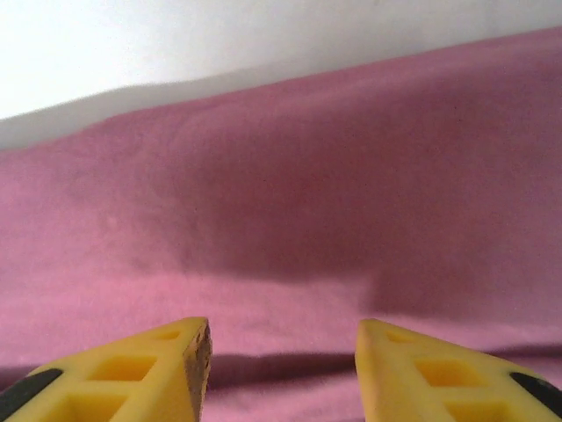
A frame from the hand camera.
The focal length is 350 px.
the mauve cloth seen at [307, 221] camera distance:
10.4 cm
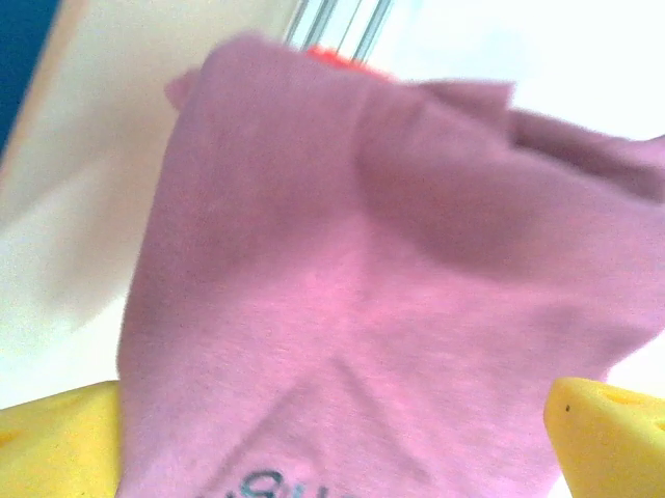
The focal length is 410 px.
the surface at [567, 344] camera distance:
12.4 cm
